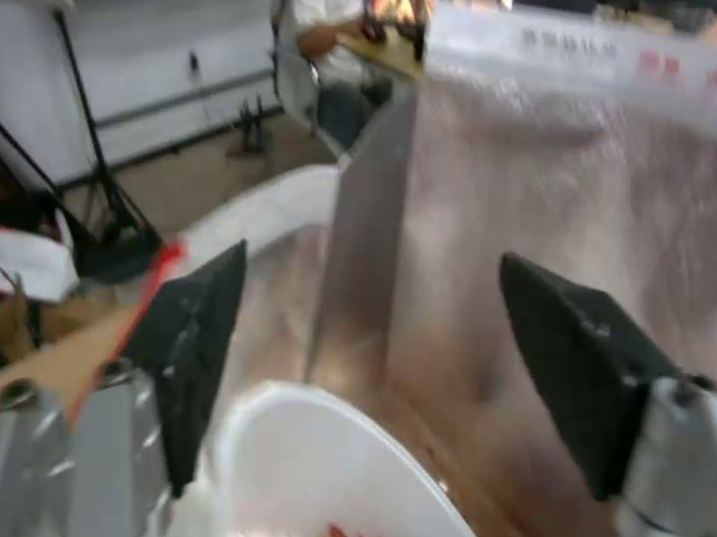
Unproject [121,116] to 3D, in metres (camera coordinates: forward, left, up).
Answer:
(2.416, 1.415, 0.681)

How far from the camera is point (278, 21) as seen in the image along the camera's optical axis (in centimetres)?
184.6

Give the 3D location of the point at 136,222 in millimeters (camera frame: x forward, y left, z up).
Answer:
(2001, 1099, 169)

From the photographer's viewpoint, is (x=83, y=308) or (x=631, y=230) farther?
(x=83, y=308)

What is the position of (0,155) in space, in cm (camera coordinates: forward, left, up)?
(212.4, 191.7, 45.6)

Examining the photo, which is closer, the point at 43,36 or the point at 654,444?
the point at 654,444

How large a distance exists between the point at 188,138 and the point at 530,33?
285.4 cm

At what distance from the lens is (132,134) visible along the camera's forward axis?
2.513 m

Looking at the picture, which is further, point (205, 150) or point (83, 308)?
point (205, 150)

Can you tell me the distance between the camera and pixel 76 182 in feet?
7.927

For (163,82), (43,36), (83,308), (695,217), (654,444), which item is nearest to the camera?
(654,444)

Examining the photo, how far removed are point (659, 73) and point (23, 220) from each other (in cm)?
249.1

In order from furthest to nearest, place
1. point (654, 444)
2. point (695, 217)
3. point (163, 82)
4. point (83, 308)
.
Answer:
point (163, 82) → point (83, 308) → point (695, 217) → point (654, 444)

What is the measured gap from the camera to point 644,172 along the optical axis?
220 mm

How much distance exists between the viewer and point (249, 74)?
290.1 centimetres

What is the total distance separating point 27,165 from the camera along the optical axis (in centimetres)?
223.9

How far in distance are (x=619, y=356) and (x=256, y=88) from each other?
10.224 ft

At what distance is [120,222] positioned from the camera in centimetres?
195.7

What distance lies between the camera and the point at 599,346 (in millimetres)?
97

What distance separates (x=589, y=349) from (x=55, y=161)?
2893 millimetres

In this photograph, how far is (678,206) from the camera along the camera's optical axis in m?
0.210

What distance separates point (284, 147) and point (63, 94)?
4.273 feet

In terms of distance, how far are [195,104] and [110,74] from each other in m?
0.513
